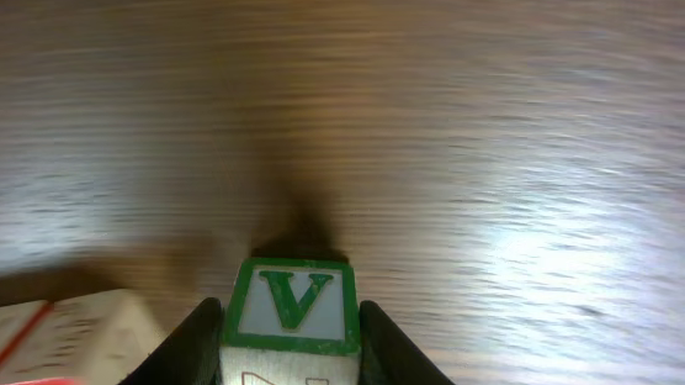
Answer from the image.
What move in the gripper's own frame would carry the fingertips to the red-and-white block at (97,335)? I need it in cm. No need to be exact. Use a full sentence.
Seen from the gripper's frame, the fingertips reach the red-and-white block at (97,335) by moving 5 centimeters left, 1 centimeter down and 1 centimeter forward.
